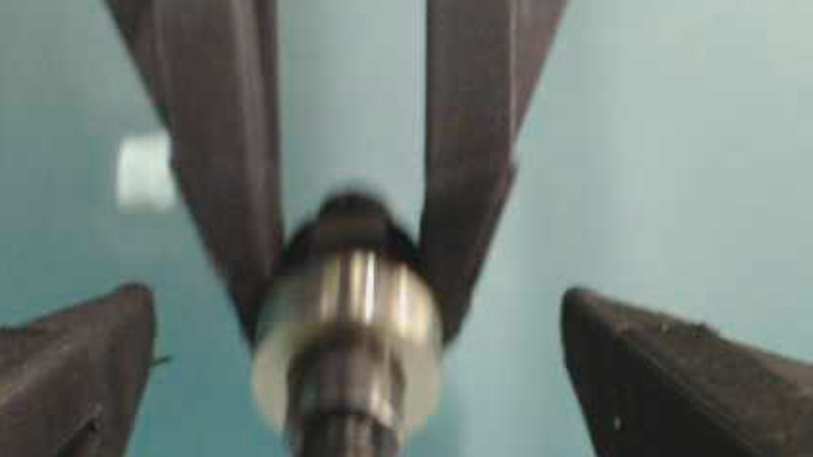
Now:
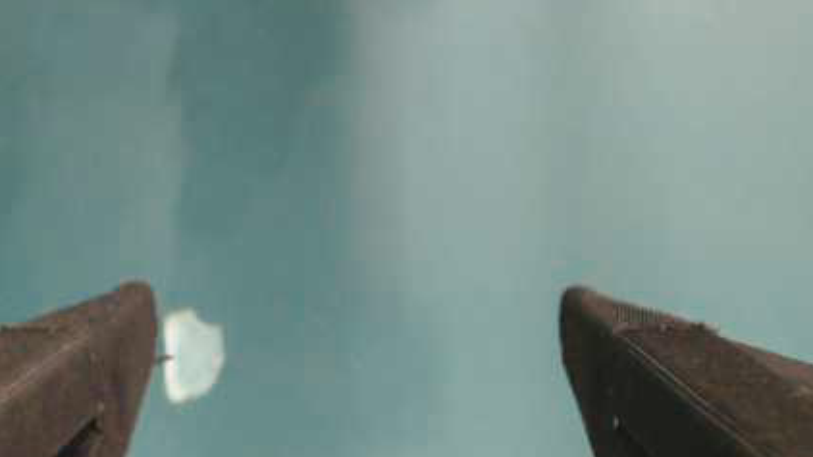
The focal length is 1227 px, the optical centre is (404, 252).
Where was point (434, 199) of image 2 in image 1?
out of view
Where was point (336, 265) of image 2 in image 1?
out of view
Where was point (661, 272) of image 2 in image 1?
out of view
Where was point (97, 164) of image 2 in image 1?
out of view
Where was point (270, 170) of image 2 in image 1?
out of view
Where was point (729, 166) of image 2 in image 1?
out of view
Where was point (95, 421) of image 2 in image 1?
on the gripper
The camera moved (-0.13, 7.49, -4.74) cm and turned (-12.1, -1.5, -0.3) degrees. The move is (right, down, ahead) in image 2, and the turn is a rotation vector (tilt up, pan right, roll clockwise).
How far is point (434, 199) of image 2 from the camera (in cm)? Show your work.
Same point in image 1: out of view, so can't triangulate
Depth ~ 22.7 cm
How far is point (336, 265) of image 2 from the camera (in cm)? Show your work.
Same point in image 1: out of view, so can't triangulate
Depth ~ 22.3 cm
